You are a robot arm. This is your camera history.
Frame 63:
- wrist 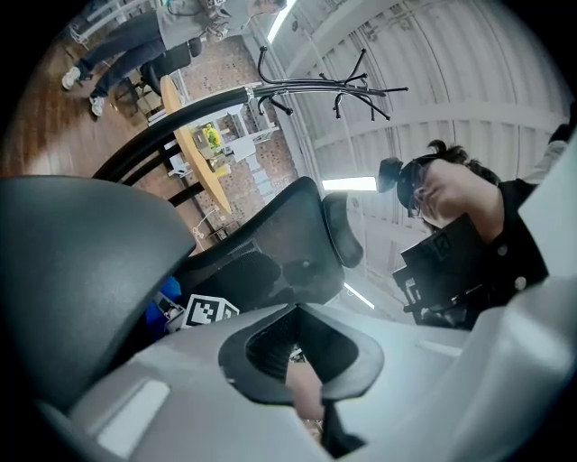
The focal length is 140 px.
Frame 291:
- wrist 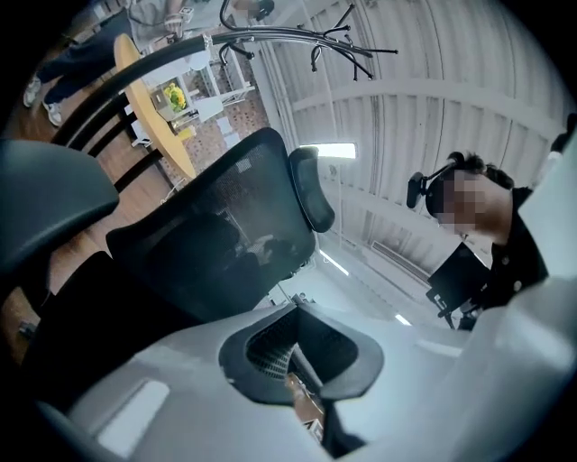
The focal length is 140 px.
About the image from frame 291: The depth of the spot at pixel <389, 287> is 2.32 m.
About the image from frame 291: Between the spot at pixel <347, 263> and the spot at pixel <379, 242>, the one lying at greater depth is the spot at pixel <347, 263>.
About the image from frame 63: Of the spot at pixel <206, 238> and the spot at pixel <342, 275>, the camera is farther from the spot at pixel <206, 238>.
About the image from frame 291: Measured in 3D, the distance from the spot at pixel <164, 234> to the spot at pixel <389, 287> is 3.27 m.
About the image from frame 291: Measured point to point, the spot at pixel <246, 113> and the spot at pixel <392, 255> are 3.70 m apart.
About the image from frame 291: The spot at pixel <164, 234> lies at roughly 0.23 m from the camera.
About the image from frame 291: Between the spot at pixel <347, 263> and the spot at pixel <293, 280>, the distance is 1.71 m.
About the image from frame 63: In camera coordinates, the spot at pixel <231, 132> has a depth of 2.08 m.
